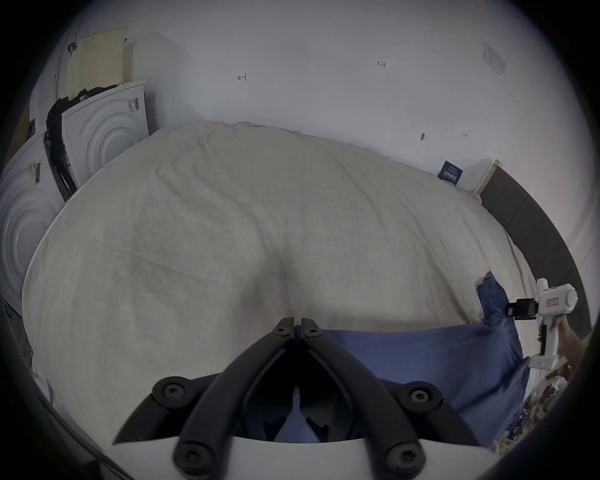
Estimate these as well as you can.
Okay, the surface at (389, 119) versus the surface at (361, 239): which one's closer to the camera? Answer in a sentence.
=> Between the surface at (389, 119) and the surface at (361, 239), the lens is nearest to the surface at (361, 239).
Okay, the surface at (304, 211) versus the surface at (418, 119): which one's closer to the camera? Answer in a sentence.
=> Between the surface at (304, 211) and the surface at (418, 119), the lens is nearest to the surface at (304, 211).
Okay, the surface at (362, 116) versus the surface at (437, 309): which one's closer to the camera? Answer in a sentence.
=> Between the surface at (362, 116) and the surface at (437, 309), the lens is nearest to the surface at (437, 309).
